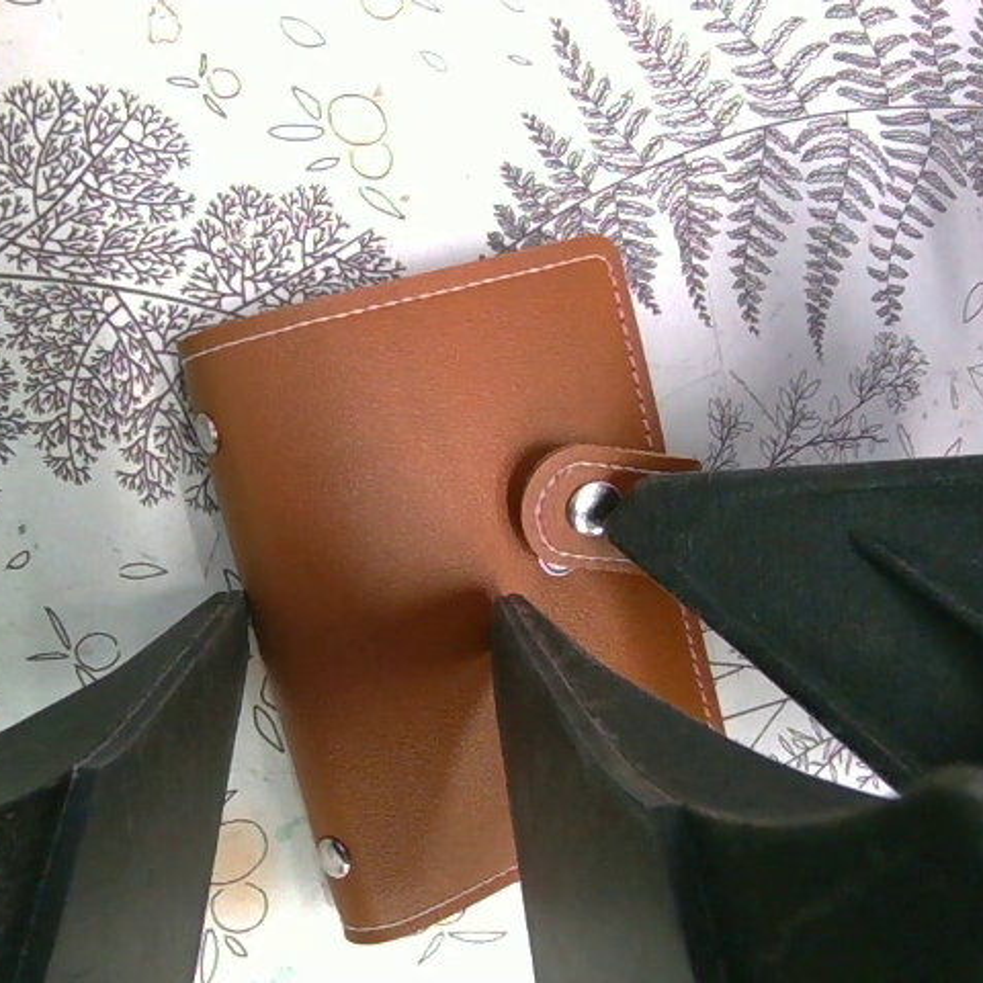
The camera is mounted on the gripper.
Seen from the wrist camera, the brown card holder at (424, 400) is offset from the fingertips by one centimetre to the right.
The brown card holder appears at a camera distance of fifteen centimetres.
